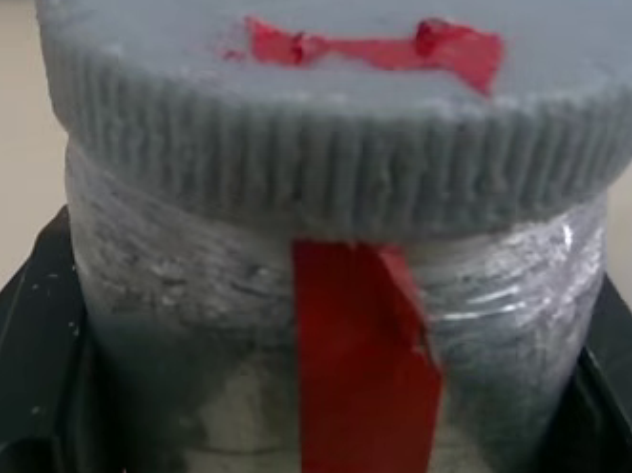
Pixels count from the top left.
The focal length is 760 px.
Seen from the camera, the spot at [83, 180] lies at a depth of 5.8 centimeters.
The distance from the camera to the spot at [424, 224] is 5.3 centimeters.
The spot at [50, 283] sits 6.9 centimeters from the camera.
